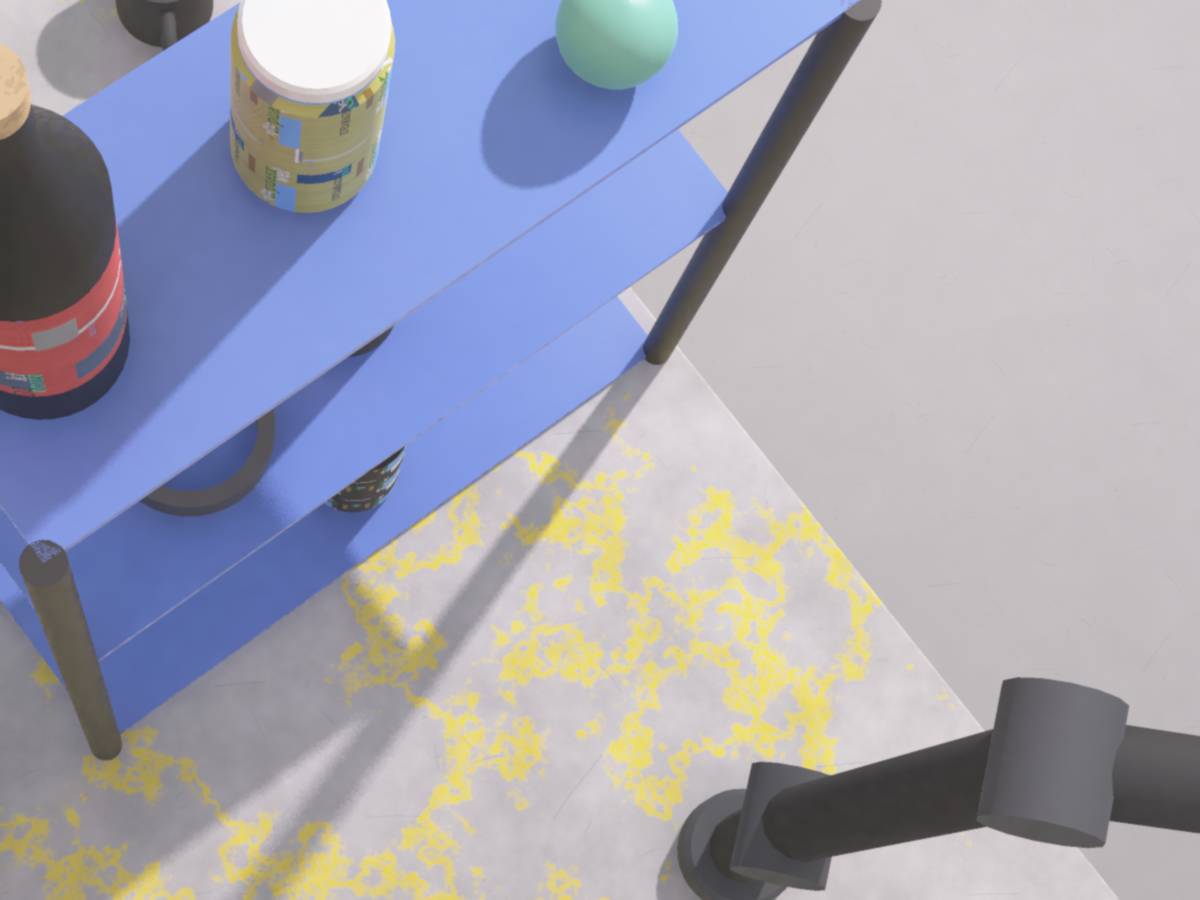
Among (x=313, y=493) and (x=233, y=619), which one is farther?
(x=233, y=619)

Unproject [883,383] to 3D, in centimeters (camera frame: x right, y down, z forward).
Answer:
(27.6, -6.5, 249.3)

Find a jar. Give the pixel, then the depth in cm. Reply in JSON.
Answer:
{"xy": [308, 97], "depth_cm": 103.6}

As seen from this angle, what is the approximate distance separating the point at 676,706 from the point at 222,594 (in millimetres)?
319

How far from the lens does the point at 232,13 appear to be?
3.900 feet

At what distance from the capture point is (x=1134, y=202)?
101.45 inches

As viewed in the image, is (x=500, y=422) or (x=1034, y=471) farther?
(x=1034, y=471)

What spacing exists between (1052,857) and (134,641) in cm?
64.6

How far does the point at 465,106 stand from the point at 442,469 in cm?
60.5

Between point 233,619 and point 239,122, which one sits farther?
point 233,619

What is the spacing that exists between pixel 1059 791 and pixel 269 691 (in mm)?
709

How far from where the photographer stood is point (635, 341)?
1814 millimetres

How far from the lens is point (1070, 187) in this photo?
2.571 metres

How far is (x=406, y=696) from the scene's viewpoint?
1737 millimetres

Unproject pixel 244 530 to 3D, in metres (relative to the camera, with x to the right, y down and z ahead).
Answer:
(-0.199, 0.045, 1.437)

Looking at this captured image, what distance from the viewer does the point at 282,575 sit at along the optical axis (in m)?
1.738

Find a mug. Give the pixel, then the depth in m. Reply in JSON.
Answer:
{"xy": [163, 19], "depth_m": 1.756}

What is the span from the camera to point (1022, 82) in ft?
8.502

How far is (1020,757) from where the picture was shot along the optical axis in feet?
3.844
